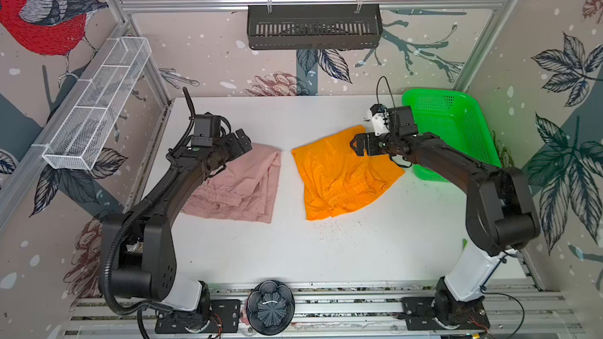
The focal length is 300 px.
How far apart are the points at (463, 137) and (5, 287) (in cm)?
130.1
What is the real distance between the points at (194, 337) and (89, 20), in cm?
87.4
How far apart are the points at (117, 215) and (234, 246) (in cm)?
48.2
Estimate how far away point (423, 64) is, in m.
1.155
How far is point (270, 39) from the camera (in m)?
0.928
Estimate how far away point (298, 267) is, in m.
0.824
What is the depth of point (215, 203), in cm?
91.9
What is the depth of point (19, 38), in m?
0.631
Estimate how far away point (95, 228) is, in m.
0.845
